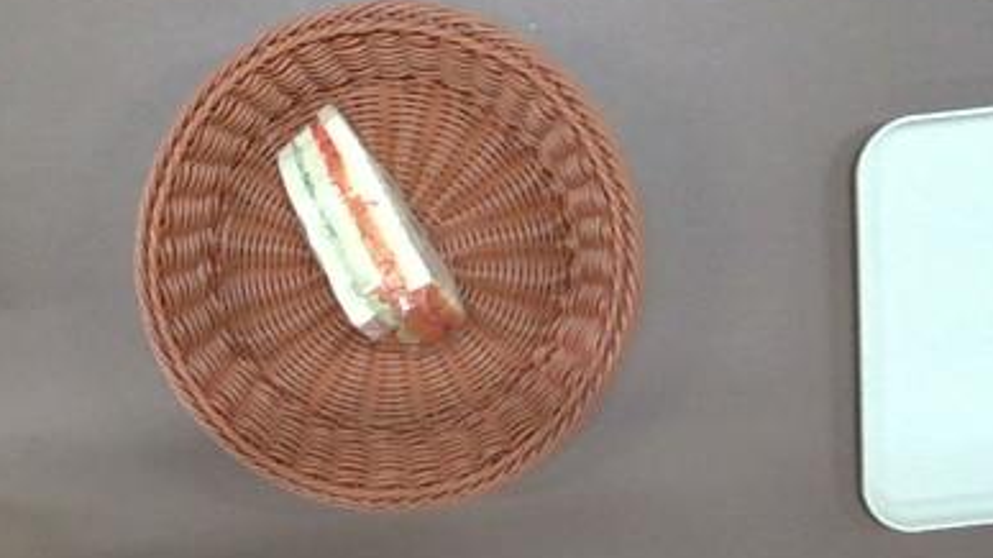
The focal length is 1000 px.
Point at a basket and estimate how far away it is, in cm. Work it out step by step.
Location: (566, 346)
Opposite edges: (211, 78), (569, 436)
Size in the image = sqrt((569 - 211)^2 + (436 - 78)^2) = 506 px
Physical size: about 29.1 cm
Distance = focal length * physical size / size in the image = 1000 * 29.1 / 506 = 57.5 cm
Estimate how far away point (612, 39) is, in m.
0.599
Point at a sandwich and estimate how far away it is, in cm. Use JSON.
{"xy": [369, 229], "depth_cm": 51.8}
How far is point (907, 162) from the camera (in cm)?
60.6
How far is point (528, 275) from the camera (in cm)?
61.4
